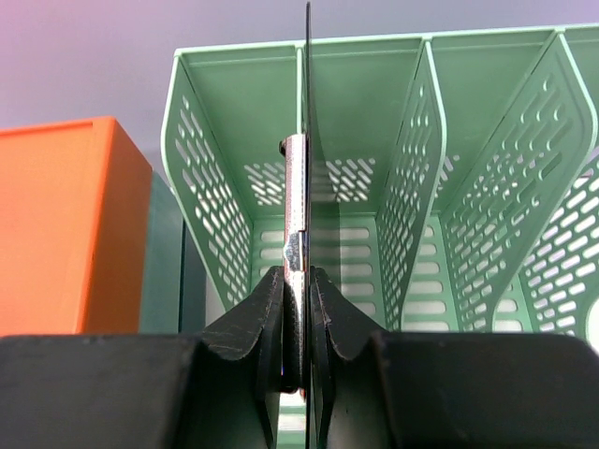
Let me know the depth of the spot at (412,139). 10.7 in
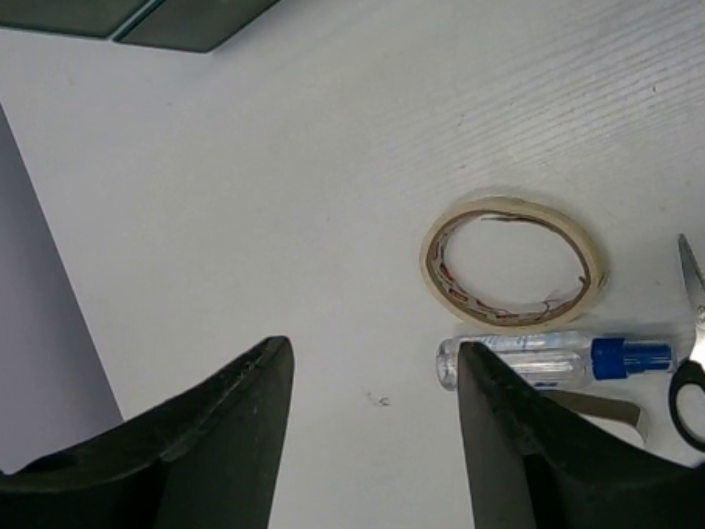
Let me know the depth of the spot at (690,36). 11.1 in
